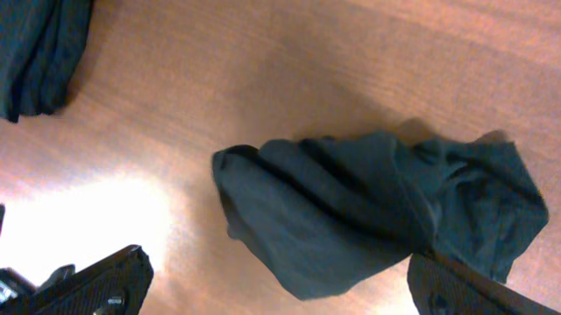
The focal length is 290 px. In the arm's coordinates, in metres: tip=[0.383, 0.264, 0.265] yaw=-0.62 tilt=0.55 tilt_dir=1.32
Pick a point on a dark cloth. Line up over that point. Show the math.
Dark cloth: at (337, 205)
Going straight down, the gripper lands at: (322, 204)
Gap right in the image ≈ 0.016 m
Gap up in the image ≈ -0.001 m
Image right, in the arm's axes = (cos(yaw), sin(yaw)) = (cos(-0.62), sin(-0.62)) = (0.814, -0.581)
Image up, in the arm's axes = (-sin(yaw), cos(yaw)) = (0.581, 0.814)
Move = gap right × image right + gap up × image up = 0.016 × (0.814, -0.581) + (-0.001) × (0.581, 0.814) = (0.012, -0.010) m
New position = tip + move = (0.383, 0.264) + (0.012, -0.010) = (0.395, 0.254) m
Length of the move = √(0.012² + (-0.010)²) = 0.016 m
Lined up already (within 0.02 m)? 0.016 < 0.02, so yes
